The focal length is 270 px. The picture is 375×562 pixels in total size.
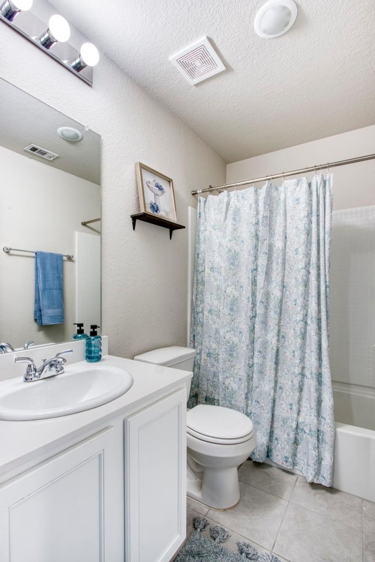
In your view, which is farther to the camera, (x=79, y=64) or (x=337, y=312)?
(x=337, y=312)

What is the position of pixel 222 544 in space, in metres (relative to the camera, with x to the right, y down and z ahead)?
(0.16, 1.20, 1.24)

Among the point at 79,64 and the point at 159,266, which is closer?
the point at 79,64

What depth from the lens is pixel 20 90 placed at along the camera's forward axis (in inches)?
44.5

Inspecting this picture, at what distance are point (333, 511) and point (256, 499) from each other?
39 centimetres

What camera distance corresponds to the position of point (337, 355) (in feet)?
7.27

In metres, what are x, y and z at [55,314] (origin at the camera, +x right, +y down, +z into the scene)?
(-0.60, 0.15, 1.24)

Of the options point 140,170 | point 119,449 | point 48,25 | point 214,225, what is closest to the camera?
point 119,449

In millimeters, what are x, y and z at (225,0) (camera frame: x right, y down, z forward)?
(170, -1260, 1223)

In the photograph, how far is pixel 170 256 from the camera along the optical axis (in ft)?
6.59

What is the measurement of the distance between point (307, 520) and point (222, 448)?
1.86ft

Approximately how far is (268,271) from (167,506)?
136 cm

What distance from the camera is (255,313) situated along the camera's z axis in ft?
6.07

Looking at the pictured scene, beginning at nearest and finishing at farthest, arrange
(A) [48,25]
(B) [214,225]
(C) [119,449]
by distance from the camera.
(C) [119,449]
(A) [48,25]
(B) [214,225]

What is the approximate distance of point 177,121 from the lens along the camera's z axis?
205 centimetres

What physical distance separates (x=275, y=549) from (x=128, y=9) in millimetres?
2544

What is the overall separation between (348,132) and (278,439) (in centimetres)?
239

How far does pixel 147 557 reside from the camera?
944 millimetres

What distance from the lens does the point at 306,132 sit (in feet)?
7.24

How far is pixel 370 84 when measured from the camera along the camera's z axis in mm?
1691

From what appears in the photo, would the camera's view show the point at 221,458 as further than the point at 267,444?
No

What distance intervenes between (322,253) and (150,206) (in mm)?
1109

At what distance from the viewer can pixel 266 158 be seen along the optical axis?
2.58 metres
